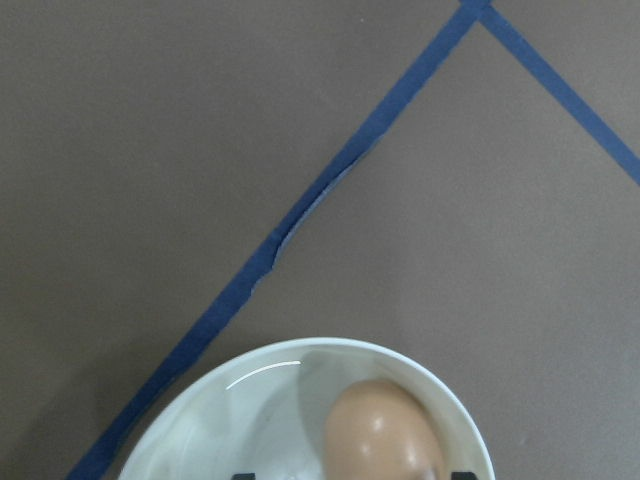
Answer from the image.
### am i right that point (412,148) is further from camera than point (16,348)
Yes

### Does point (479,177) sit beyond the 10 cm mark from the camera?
Yes

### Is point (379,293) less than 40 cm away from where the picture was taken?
Yes

